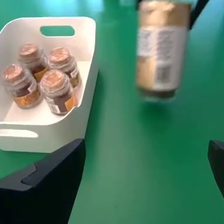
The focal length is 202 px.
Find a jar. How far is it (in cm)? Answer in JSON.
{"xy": [162, 50], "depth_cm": 22.0}
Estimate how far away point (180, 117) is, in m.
0.288
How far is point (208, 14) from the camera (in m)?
0.450
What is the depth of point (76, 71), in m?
0.304
